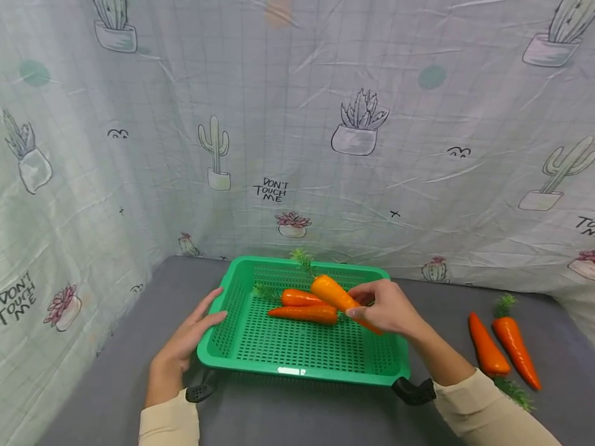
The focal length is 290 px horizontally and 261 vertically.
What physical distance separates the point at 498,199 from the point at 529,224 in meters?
0.101

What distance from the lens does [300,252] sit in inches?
21.10

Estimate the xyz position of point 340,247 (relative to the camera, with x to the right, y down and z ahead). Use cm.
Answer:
(10.3, 6.6, 70.3)

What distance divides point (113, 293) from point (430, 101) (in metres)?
0.730

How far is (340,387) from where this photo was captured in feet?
1.723

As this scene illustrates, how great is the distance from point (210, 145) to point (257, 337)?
437mm

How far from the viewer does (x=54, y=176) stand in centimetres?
46.1

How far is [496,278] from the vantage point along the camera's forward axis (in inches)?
27.45

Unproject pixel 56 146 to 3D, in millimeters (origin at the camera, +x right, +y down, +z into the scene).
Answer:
(-383, -135, 458)

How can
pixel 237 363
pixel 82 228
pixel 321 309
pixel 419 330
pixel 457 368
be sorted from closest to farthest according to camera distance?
1. pixel 457 368
2. pixel 419 330
3. pixel 237 363
4. pixel 82 228
5. pixel 321 309

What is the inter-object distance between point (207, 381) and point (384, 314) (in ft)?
0.974

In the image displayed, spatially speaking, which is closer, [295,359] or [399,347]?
[399,347]

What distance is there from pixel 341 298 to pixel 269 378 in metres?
0.213

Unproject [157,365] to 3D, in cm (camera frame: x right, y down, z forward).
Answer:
(-21.5, 24.2, 44.1)

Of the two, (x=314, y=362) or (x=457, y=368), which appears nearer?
(x=457, y=368)

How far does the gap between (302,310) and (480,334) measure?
37.2cm

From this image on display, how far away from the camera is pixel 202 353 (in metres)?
0.463

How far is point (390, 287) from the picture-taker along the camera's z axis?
0.459 m

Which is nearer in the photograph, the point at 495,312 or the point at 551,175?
the point at 551,175

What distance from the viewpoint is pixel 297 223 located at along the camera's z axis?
26.24 inches

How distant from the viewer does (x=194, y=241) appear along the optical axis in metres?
0.735

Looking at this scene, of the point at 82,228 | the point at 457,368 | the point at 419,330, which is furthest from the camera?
the point at 82,228

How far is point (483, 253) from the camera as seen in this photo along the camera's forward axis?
661mm
